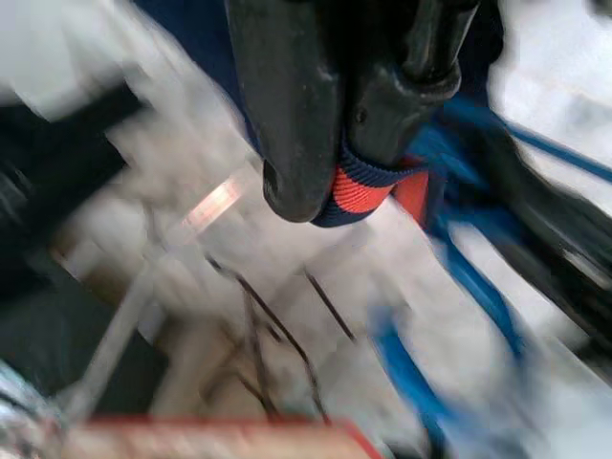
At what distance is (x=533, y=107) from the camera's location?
0.85 m

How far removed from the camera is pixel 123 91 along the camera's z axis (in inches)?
33.80

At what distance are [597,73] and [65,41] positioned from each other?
48.64 inches

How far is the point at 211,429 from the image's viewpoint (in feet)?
2.24

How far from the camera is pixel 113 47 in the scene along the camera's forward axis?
94.6 cm

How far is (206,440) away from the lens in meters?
0.67

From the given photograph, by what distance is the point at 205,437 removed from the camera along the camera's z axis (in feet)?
2.22

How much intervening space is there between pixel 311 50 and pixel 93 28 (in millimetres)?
1093

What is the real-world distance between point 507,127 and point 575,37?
735 millimetres

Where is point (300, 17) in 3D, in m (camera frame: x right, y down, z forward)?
(-0.001, -0.046, 0.080)

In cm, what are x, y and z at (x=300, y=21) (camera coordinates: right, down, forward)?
(-0.1, -4.6, 8.1)

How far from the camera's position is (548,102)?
0.84 m

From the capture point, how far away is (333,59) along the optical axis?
0.303ft

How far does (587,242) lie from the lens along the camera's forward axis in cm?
21.1

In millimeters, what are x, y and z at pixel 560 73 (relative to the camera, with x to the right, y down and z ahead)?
(537, -345, 798)
